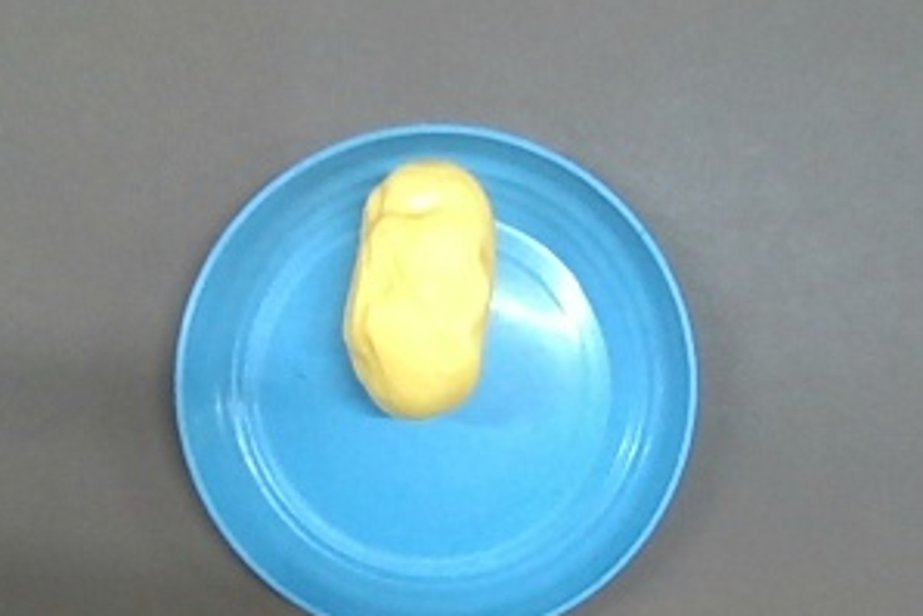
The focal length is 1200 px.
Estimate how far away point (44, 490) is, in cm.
47.8
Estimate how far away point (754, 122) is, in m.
0.47
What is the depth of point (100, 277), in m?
0.47
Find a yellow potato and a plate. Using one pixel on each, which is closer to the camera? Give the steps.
Yellow potato: pixel (422, 292), depth ≈ 41.4 cm
Plate: pixel (469, 524), depth ≈ 47.9 cm
Compare the depths: 41.4 < 47.9
Closer to the camera: yellow potato
